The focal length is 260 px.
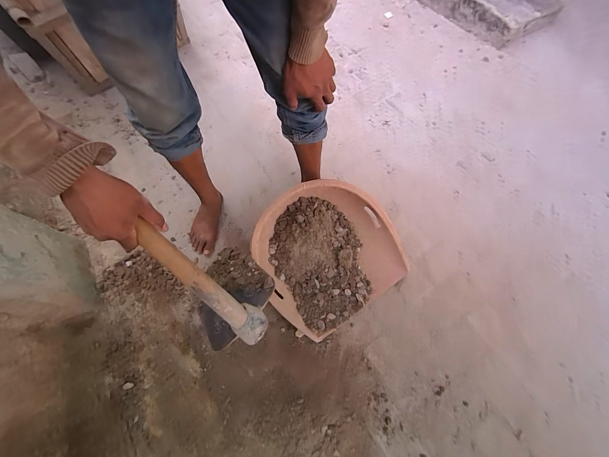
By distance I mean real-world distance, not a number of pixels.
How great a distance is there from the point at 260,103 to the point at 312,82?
76.8cm

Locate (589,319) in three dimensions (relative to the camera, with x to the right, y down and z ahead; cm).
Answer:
(86.3, 27.6, 77.7)

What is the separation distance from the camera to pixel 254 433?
68.6 cm

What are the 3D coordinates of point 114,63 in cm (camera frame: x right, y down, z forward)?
(-33.0, -28.7, 44.7)

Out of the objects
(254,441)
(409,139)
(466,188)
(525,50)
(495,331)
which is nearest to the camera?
(254,441)

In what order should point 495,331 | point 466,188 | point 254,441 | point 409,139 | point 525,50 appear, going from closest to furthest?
point 254,441 < point 495,331 < point 466,188 < point 409,139 < point 525,50

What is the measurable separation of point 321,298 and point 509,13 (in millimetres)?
1467

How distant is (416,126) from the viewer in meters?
1.101

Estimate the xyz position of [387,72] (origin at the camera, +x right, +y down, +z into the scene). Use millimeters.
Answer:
(412, -771, 1267)

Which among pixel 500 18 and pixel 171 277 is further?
pixel 500 18

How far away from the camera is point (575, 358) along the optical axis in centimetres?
73.0

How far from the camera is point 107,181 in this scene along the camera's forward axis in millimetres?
342

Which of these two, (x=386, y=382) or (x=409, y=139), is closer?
(x=386, y=382)

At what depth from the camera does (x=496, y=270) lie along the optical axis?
843mm

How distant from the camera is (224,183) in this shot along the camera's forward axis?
996mm

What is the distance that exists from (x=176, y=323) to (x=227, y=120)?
83.8cm

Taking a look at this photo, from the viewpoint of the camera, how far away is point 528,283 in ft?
2.700

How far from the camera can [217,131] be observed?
3.572 feet

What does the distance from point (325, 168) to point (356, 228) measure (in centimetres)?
28.6

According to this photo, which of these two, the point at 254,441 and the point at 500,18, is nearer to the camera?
the point at 254,441

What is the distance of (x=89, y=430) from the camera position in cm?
61.0

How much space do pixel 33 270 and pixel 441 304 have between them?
1120 mm

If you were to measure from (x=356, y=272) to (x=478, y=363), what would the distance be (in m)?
0.423
